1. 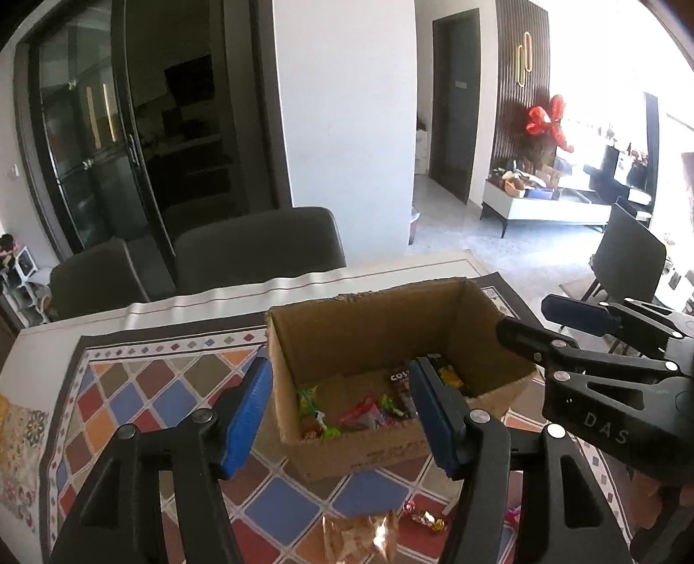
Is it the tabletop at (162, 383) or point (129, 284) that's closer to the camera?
The tabletop at (162, 383)
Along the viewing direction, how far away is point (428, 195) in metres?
About 2.79 metres
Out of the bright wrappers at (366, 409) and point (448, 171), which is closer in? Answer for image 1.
The bright wrappers at (366, 409)
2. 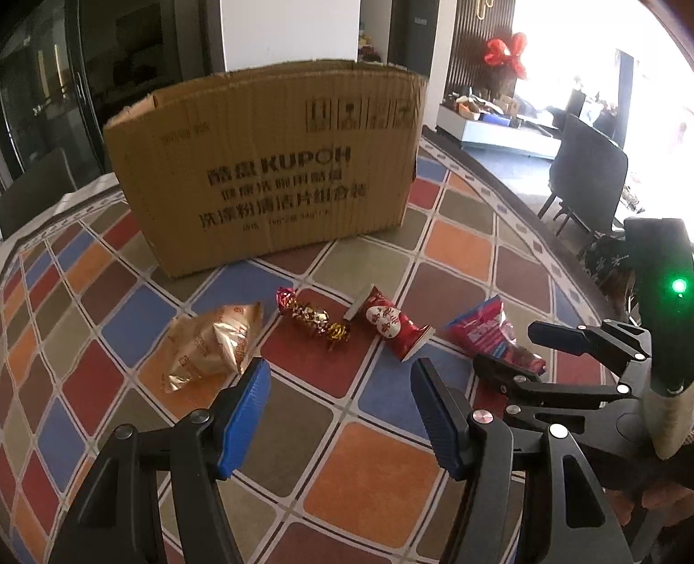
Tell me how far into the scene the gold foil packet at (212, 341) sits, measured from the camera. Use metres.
About 0.15 metres
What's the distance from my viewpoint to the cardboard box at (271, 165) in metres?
About 0.17 metres
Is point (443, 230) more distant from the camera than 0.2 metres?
Yes
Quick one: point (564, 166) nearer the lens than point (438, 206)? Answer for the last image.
No
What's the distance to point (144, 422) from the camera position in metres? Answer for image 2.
About 0.14 metres
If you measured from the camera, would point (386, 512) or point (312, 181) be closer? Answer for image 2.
Point (386, 512)
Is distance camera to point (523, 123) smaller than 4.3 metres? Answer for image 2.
Yes
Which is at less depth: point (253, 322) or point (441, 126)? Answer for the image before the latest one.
Point (253, 322)
